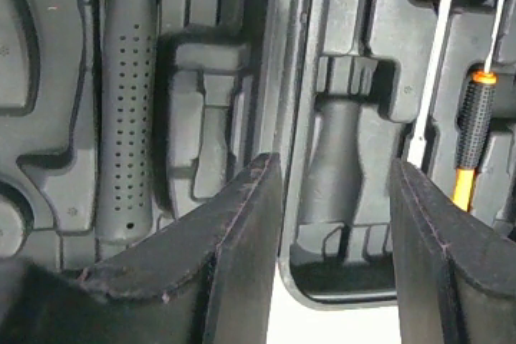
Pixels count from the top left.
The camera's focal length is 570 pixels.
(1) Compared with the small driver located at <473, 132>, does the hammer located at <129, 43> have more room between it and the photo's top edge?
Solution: no
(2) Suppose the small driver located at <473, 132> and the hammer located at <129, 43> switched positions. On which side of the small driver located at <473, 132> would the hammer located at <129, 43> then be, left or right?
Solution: right
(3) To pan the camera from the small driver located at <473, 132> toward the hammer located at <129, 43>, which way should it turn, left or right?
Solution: left
